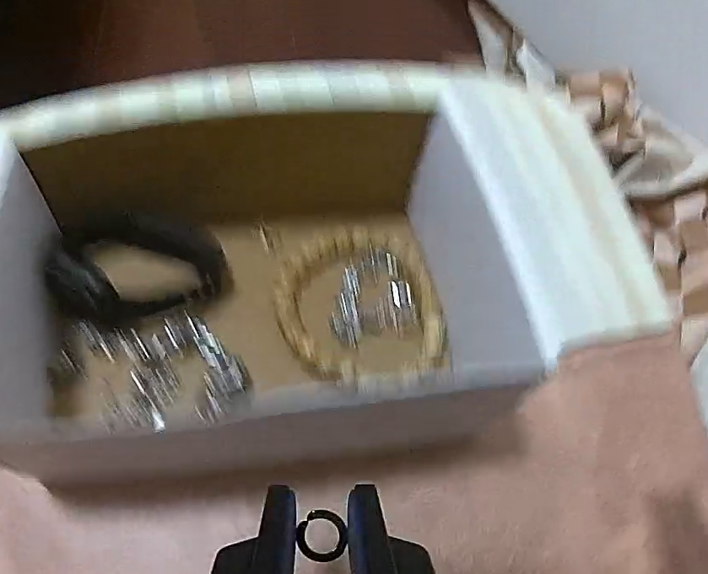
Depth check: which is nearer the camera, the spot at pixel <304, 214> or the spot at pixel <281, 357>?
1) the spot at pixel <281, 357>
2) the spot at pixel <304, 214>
1) the spot at pixel <281, 357>
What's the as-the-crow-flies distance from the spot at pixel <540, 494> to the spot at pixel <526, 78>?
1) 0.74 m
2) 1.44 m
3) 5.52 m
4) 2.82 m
1) 0.74 m
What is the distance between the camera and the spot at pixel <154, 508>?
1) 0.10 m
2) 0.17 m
2) 0.17 m
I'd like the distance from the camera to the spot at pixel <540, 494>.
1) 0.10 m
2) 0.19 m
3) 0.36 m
2) 0.19 m
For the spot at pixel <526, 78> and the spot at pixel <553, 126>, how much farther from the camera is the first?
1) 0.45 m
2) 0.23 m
1) 0.45 m
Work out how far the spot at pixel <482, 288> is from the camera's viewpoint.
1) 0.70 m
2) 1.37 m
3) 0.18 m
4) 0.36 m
3) 0.18 m
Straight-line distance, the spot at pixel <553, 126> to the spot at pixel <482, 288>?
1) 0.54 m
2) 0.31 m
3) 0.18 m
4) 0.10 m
3) 0.18 m
